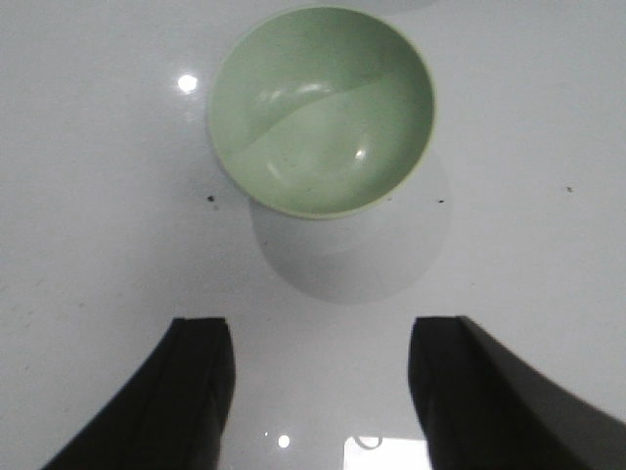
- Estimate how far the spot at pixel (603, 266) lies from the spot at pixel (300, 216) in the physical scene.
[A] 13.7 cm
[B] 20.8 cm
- [B]
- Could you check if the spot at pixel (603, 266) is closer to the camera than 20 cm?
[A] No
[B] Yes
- [A]
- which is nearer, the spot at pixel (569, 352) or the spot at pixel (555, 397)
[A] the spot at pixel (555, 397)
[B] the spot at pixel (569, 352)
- [A]
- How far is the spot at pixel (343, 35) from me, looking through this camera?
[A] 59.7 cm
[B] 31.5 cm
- [B]
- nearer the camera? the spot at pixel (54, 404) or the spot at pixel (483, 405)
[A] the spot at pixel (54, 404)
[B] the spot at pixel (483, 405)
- [B]
